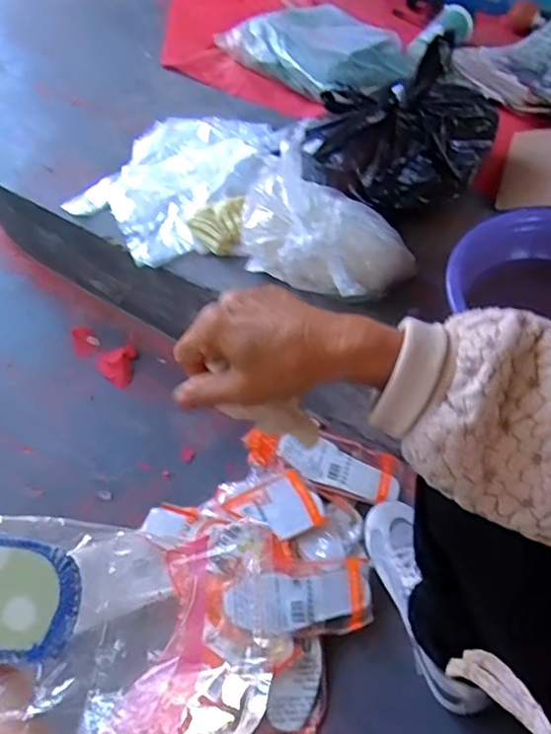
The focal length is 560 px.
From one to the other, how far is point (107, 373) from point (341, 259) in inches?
17.17

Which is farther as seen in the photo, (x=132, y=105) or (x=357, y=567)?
(x=132, y=105)

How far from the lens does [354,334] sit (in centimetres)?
31.4

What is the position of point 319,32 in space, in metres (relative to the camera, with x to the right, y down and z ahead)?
(0.084, -0.640, 1.067)

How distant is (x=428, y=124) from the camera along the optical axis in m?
0.793

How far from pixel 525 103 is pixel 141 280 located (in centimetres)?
72.0

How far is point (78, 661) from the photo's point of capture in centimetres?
23.7

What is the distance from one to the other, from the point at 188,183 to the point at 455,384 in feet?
2.256

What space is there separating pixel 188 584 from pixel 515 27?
1.353 m

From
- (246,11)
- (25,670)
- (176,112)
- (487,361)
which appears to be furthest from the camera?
(246,11)

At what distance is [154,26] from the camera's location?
3.888ft

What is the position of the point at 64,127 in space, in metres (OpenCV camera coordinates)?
(-0.379, -0.430, 1.004)

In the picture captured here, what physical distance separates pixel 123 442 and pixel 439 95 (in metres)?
0.671

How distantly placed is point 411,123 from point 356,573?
61.1cm

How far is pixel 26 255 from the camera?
3.421 feet

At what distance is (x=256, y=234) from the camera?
28.14 inches

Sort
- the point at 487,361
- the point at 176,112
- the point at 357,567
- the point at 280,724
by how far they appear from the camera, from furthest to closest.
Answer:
the point at 176,112, the point at 357,567, the point at 280,724, the point at 487,361

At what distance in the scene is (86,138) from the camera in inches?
38.67

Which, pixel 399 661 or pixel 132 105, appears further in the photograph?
pixel 132 105

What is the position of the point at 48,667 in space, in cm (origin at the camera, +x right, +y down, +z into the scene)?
(-9.5, 12.6, 23.4)

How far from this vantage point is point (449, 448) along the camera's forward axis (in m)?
0.297

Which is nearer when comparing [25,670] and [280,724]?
[25,670]

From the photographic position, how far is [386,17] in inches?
49.03
